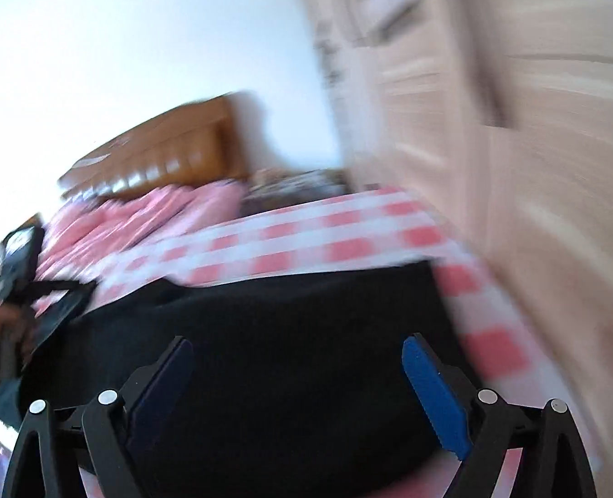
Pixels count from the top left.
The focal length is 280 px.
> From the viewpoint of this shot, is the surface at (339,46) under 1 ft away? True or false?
false
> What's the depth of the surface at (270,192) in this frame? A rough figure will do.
approximately 5 ft
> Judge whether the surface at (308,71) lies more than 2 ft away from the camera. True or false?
true
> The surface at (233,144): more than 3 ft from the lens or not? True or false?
true
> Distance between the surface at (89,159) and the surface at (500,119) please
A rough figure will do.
approximately 8 ft
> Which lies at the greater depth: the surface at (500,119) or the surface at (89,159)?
the surface at (89,159)
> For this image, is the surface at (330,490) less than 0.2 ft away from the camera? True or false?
false
